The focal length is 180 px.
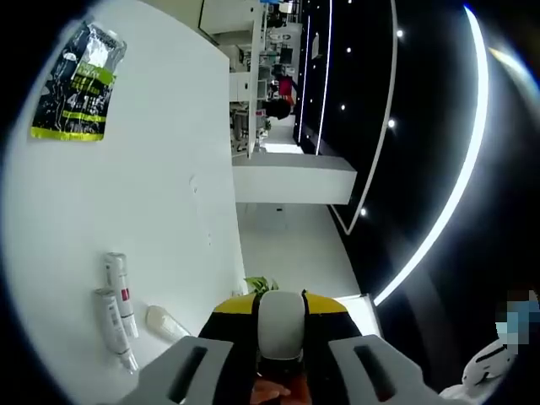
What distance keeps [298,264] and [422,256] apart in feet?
6.497

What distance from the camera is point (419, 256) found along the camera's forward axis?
140.6 cm

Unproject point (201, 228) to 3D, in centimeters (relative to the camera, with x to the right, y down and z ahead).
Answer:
(-24.6, 4.5, 53.4)

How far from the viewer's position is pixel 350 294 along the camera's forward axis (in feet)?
8.286

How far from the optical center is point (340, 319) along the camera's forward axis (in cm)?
7.2

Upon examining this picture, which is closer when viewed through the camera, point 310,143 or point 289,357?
point 289,357

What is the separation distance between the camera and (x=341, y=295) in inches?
98.84

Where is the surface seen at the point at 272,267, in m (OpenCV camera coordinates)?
(-0.096, 0.868, 2.839)

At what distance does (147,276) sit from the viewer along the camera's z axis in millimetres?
233

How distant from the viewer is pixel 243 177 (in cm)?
278.7

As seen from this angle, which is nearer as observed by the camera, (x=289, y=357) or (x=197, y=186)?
(x=289, y=357)

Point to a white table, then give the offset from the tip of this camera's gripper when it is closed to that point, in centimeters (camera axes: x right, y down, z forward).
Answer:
(152,193), offset (-22.5, -8.8, 13.9)

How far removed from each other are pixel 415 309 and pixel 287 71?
6.435 metres

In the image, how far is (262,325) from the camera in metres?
0.077

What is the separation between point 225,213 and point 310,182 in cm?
218.7

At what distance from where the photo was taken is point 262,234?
334.7 cm

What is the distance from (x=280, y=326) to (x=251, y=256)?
9.822 ft

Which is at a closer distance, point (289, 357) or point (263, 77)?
point (289, 357)
